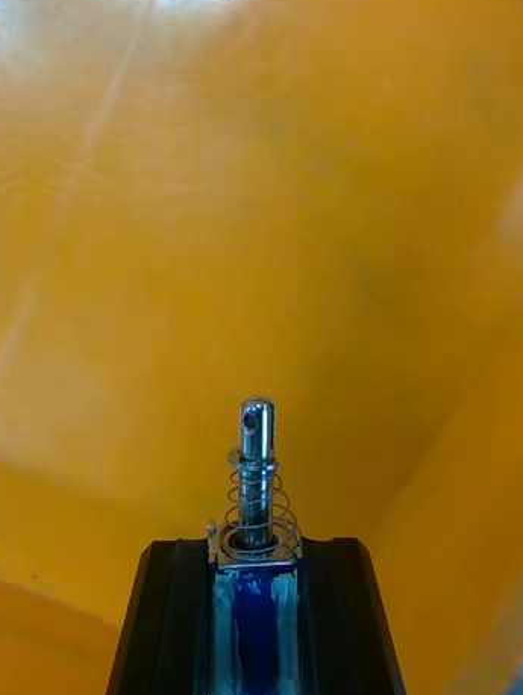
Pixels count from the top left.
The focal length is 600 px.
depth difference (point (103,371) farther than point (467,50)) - 3.7 cm
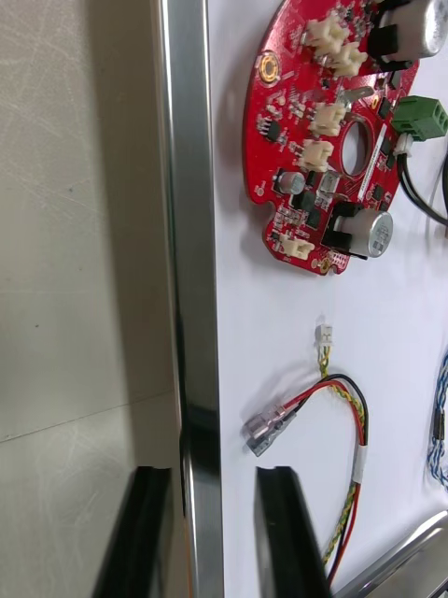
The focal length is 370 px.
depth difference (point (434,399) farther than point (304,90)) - 12.6 cm
